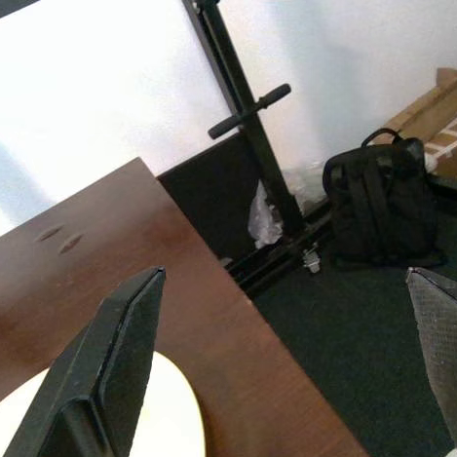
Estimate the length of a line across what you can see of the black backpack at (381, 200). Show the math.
Actual size: about 26.0 cm
Opposite edges: (331, 208), (431, 194)
Size in pixels = sqrt((431 - 331)^2 + (208 - 194)^2) = 101 px
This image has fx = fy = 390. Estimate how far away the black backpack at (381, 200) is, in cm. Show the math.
Depth = focal length * actual size / size in pixels = 390 * 26.0 / 101 = 100.4 cm
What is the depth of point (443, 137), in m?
1.228
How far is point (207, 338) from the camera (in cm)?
25.0
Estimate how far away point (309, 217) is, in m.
1.208
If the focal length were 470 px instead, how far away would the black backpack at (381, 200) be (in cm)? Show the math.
Depth = focal length * actual size / size in pixels = 470 * 26.0 / 101 = 121.0 cm
